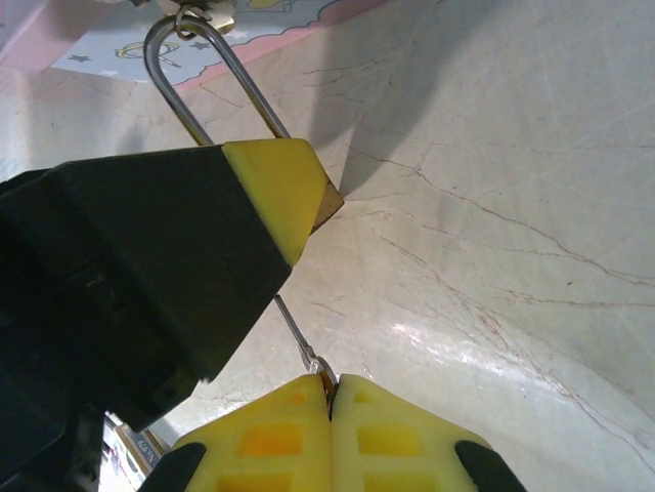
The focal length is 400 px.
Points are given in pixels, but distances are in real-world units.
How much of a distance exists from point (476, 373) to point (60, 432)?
103mm

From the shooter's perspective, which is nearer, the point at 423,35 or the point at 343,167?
the point at 423,35

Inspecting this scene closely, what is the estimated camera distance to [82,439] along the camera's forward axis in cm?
7.8

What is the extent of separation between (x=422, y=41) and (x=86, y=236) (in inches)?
3.96

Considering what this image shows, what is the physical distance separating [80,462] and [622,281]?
122 millimetres

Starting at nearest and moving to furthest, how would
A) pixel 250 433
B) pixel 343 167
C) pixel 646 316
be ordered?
pixel 250 433, pixel 646 316, pixel 343 167

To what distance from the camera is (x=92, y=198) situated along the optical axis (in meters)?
0.079

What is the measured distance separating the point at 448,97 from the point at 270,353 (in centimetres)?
12.5

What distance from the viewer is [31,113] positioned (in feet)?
1.105

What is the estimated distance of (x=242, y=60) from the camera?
0.159 metres

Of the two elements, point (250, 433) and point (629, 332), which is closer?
point (250, 433)

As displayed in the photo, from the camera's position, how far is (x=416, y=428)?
0.223 ft

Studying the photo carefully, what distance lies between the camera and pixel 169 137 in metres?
0.205

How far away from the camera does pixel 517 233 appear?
10.5cm

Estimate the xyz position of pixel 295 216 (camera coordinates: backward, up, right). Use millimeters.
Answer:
(-105, 8, -7)

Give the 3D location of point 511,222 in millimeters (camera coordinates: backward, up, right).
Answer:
(-106, 6, 50)

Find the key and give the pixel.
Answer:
[309, 352]

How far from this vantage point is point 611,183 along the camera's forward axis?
91 mm
